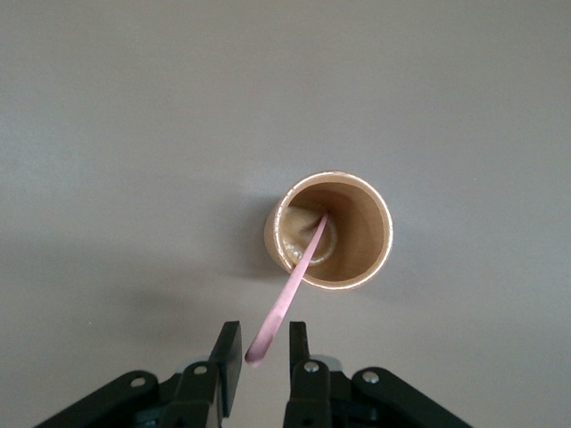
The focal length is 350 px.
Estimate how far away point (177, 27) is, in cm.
34.3
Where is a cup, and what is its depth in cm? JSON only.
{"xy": [353, 249], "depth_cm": 27.1}
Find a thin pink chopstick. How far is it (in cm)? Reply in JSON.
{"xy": [260, 343], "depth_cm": 15.5}
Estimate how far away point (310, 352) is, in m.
0.336
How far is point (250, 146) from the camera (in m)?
0.343
